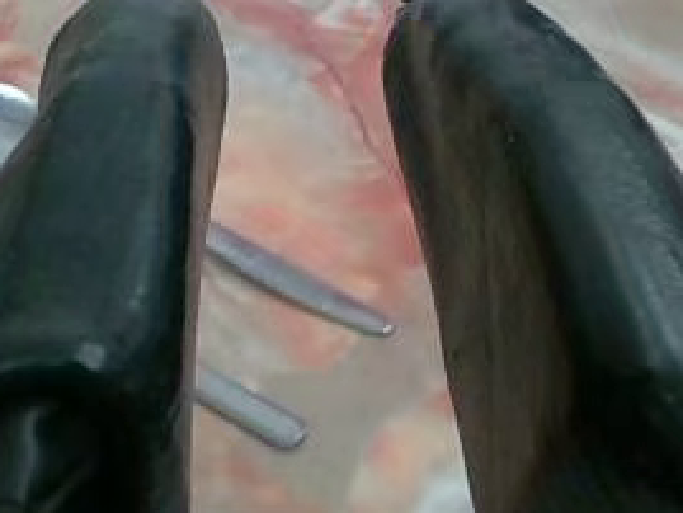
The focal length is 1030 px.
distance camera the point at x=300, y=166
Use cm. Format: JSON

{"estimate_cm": 34.1}

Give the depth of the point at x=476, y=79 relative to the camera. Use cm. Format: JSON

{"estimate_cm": 8.0}

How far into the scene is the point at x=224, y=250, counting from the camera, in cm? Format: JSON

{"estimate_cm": 30.4}

